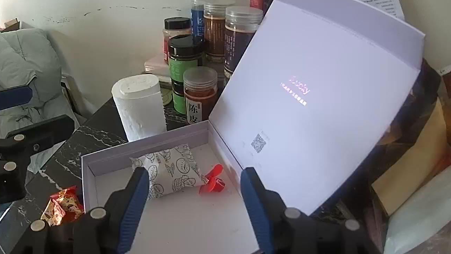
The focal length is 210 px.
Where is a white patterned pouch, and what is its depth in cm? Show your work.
Position in the image: (174, 169)
Edges: (162, 150), (174, 191)
Size in the image = sqrt((174 - 162)^2 + (191 - 150)^2) = 43 px
True size: about 6.5 cm
Distance from the camera = focal length * true size / size in the image = 210 * 6.5 / 43 = 31.7 cm
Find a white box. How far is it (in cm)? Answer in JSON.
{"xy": [328, 68], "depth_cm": 19.3}
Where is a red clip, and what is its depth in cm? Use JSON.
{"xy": [214, 185], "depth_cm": 28.9}
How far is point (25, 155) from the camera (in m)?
0.092
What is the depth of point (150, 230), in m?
0.270
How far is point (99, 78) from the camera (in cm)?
74.8
